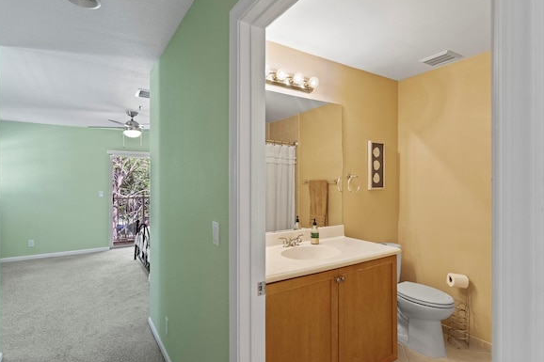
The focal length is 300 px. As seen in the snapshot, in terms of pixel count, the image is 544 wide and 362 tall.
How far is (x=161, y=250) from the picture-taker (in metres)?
2.51

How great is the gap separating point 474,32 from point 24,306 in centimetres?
505

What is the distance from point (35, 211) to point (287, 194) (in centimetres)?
534

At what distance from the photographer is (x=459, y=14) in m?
1.88

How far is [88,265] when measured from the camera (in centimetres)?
494

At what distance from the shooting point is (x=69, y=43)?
2218mm

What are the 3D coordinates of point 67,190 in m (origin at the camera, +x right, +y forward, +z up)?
(-3.91, 5.67, -0.18)

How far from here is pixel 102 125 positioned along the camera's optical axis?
5.56 metres

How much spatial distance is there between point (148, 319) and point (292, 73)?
274 cm

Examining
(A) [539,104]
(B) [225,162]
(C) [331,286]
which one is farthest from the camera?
(C) [331,286]

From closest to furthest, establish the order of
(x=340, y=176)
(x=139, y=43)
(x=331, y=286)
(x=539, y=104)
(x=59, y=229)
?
1. (x=539, y=104)
2. (x=331, y=286)
3. (x=139, y=43)
4. (x=340, y=176)
5. (x=59, y=229)

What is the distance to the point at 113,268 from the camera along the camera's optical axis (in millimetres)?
4777

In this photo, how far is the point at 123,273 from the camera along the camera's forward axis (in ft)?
14.9

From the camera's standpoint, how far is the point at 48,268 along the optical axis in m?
4.78

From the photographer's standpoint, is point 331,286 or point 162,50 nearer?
point 331,286

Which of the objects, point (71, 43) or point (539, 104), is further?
point (71, 43)

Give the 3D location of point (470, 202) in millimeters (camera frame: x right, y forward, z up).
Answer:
(1700, 2524, -187)

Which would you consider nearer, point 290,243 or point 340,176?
point 290,243

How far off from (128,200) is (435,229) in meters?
6.30

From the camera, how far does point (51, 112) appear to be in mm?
4498

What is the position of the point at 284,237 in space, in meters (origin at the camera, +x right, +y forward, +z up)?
(0.10, 2.32, -0.44)

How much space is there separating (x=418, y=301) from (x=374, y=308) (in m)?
0.56

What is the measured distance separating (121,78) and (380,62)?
2.51 metres
